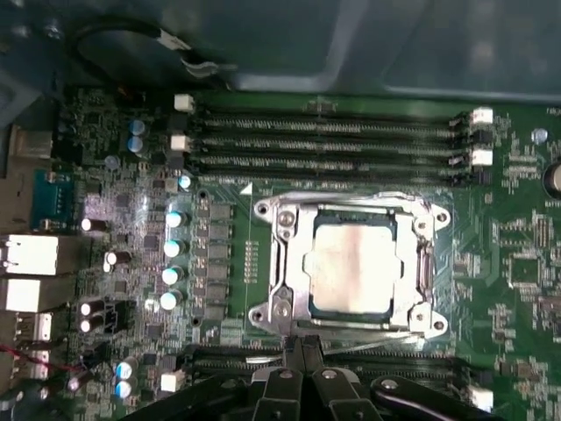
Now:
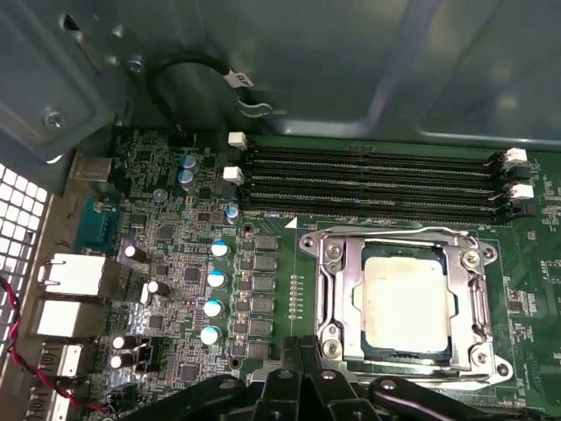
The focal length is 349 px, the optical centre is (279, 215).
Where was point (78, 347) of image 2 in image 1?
[48, 315]
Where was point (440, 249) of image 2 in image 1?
[393, 216]
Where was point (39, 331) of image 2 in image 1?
[7, 308]
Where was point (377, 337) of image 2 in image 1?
[324, 300]
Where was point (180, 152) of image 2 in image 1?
[129, 113]
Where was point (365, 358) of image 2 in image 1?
[312, 317]
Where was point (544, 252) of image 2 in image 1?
[498, 215]
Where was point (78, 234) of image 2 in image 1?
[33, 208]
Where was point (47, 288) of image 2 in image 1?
[7, 269]
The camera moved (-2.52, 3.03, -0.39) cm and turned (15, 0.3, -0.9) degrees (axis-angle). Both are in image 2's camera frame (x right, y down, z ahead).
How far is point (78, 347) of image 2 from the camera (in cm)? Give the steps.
Same point in image 1: (48, 315)
Lens distortion: small
Without the rotation = (48, 315) rotated by (-15, -0.3, 0.9) degrees = (15, 421)
Disparity in y = 421 − 347 = 74 px
Pixels from centre = 421 − 215 = 206 px
Depth = (focal length × move down − pixels from centre × move ahead) ÷ disparity = (349 × 3.03 − 206 × (-0.39)) ÷ 74 = (1057.47 − (-80.34)) ÷ 74 = 1137.81 ÷ 74 = 15.4 cm
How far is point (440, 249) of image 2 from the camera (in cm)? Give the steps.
Same point in image 1: (393, 216)
Lens distortion: small
Without the rotation = (393, 216) rotated by (-15, -0.3, 0.9) degrees = (394, 311)
Disparity in y = 311 − 249 = 62 px
Pixels from centre = 311 − 215 = 96 px
Depth = (focal length × move down − pixels from centre × move ahead) ÷ disparity = (349 × 3.03 − 96 × (-0.39)) ÷ 62 = (1057.47 − (-37.44)) ÷ 62 = 1094.91 ÷ 62 = 17.7 cm
